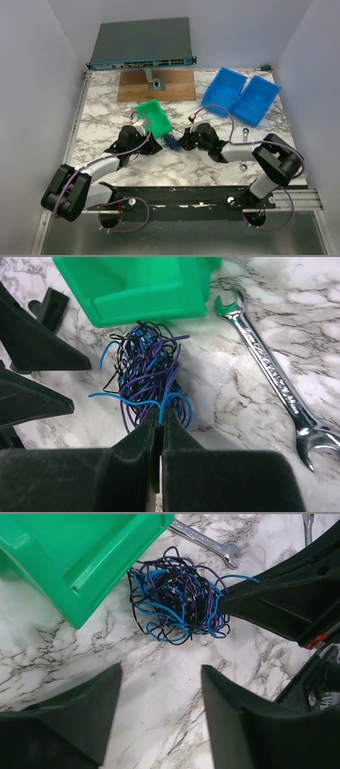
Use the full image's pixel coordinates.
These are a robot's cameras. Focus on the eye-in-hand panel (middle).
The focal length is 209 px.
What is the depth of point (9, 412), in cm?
15.2
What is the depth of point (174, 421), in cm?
11.2
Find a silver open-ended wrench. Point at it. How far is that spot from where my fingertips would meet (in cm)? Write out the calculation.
Where the fingertips would meet: at (162, 413), depth ≈ 14.9 cm
Silver open-ended wrench: at (271, 371), depth ≈ 15.3 cm
Ahead = object depth − fingertip depth = 15.3 − 14.9 = 0.4 cm
Right of the fingertips ≈ 7.9 cm
Down from the fingertips ≈ -3.0 cm
Total distance = √(ahead² + right² + down²) = √(0.4² + 7.9² + (-3.0)²) = 8.5 cm
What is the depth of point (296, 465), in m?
0.14
